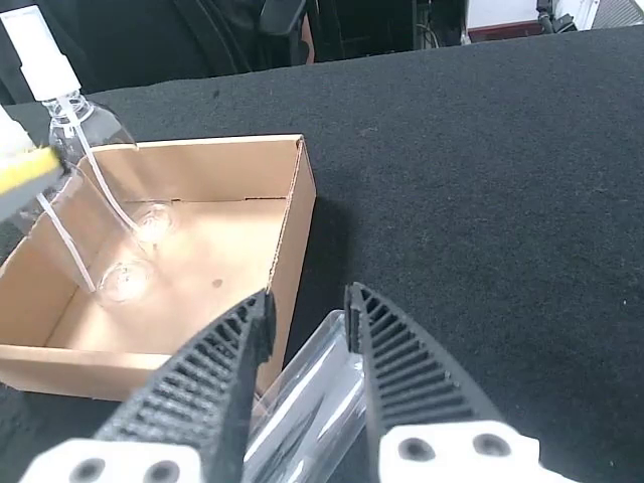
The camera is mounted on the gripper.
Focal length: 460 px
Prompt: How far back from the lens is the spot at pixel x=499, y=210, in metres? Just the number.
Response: 0.265

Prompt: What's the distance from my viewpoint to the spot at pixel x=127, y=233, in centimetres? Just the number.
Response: 30.7

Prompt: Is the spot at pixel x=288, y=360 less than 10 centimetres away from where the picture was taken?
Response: No.

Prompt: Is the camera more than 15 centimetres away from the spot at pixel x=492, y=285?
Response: Yes.

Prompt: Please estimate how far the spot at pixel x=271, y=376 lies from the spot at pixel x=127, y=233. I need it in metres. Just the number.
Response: 0.157

